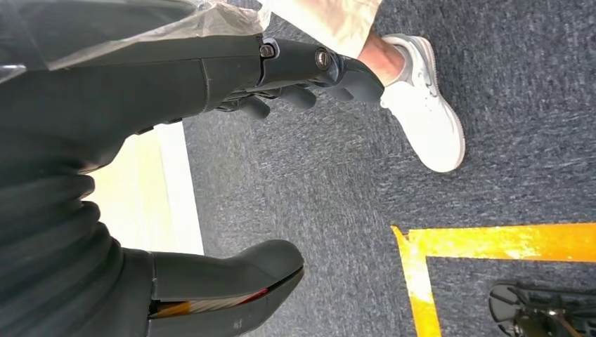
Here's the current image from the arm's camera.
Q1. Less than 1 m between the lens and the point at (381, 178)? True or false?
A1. true

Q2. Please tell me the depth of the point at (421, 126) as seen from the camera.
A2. 0.557 m

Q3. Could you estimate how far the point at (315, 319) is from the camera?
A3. 0.924 m

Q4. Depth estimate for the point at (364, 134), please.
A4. 0.725 m

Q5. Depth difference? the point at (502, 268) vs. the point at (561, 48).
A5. 0.083 m

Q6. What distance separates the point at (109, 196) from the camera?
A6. 1.196 m

